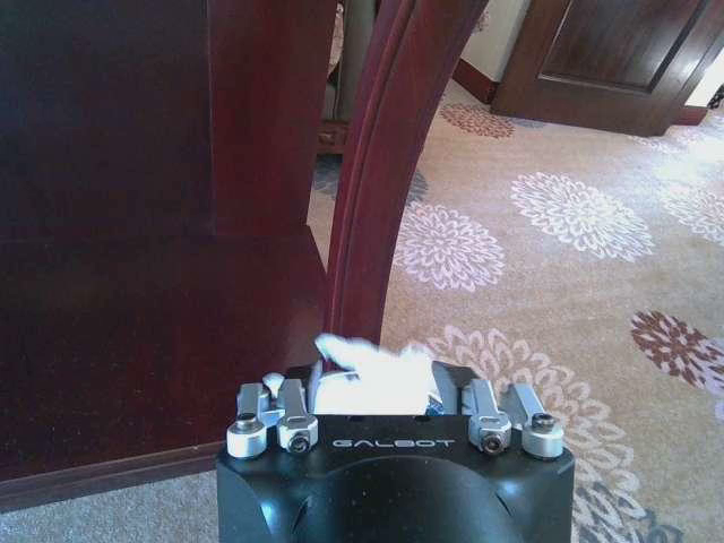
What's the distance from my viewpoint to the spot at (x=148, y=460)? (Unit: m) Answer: Maybe 0.540 m.
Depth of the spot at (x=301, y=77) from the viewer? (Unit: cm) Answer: Around 69.1 cm.
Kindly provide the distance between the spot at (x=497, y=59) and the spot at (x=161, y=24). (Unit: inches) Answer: I get 60.9 in.
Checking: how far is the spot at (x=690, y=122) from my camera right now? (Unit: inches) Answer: 85.7 in, roughly.
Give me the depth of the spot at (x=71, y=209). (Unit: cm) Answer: The spot at (x=71, y=209) sits about 71.8 cm away.
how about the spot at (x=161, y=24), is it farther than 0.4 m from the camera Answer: Yes.
